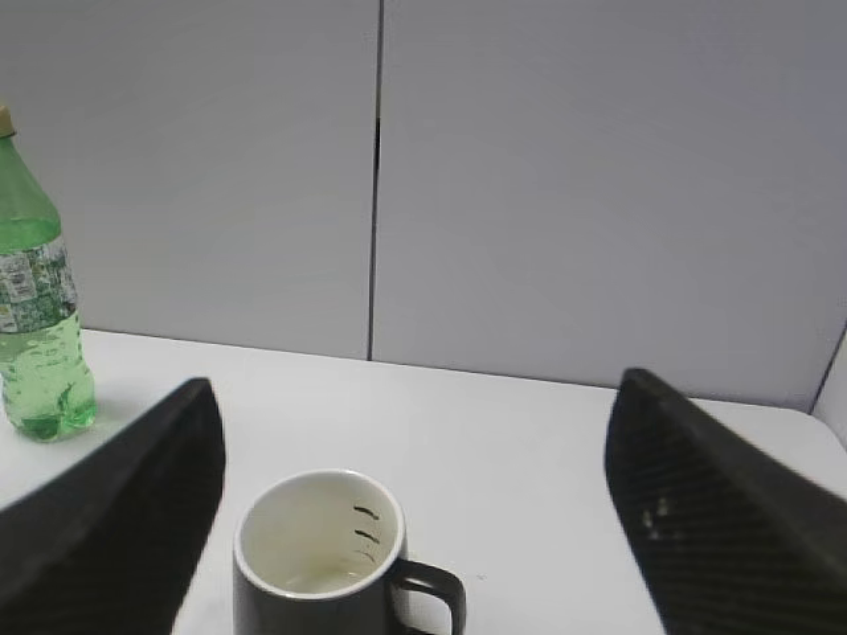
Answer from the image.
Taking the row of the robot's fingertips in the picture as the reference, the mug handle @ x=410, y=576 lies below it.
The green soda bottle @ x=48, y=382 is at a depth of 46.5 centimeters.
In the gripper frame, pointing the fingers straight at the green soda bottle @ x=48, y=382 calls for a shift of 25.9 centimeters left and 17.7 centimeters down.
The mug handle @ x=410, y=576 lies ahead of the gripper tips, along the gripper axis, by 11.7 centimeters.
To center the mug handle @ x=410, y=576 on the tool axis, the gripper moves 0.3 centimeters left and 16.6 centimeters down.
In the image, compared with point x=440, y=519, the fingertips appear higher.
